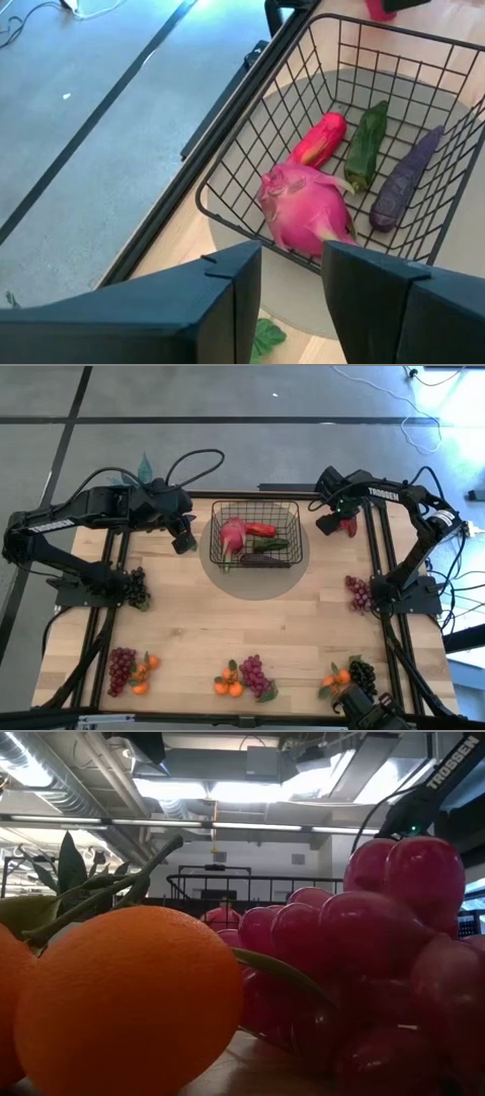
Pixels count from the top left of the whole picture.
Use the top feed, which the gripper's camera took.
Please find the distance between the pink radish seen at <307, 208> and the gripper's fingertips. No need to be exact.
=> 247 mm
